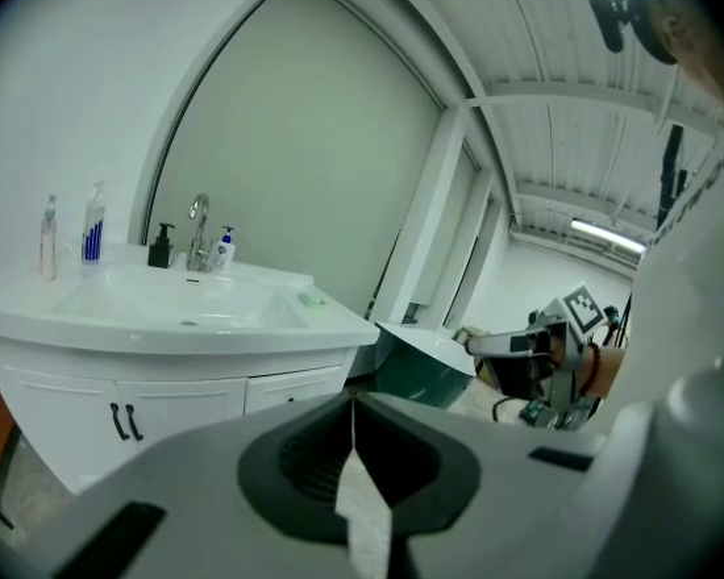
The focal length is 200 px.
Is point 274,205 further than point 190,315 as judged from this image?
Yes

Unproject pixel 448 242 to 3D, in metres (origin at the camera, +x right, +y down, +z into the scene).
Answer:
(0.998, -0.544, 2.179)

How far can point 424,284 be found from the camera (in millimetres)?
2132

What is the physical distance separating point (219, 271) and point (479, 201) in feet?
8.617

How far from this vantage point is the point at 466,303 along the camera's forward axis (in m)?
2.846

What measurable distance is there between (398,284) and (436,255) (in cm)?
81.3

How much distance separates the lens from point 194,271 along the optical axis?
0.554 meters

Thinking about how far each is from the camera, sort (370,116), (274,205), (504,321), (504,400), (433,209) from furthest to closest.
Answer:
(504,321) > (504,400) > (433,209) > (370,116) > (274,205)

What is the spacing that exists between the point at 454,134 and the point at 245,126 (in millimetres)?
1587

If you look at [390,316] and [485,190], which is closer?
[390,316]

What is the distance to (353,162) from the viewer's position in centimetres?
109.0

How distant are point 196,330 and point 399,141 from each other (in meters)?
1.603

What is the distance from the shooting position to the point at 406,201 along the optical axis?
150.8 cm

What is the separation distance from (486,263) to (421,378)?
8.454ft

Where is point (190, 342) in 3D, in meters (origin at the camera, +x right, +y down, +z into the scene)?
(-0.290, 0.089, 0.265)

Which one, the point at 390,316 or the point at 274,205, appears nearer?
the point at 274,205

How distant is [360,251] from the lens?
54.48 inches

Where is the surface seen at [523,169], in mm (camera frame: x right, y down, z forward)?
(2170, -1629, 2024)

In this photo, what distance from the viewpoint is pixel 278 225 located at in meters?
0.952

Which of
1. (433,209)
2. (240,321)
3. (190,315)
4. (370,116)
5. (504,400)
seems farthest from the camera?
(504,400)

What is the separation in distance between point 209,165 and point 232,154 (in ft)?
0.357

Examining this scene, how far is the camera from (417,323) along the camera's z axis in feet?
8.134

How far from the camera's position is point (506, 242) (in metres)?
3.379
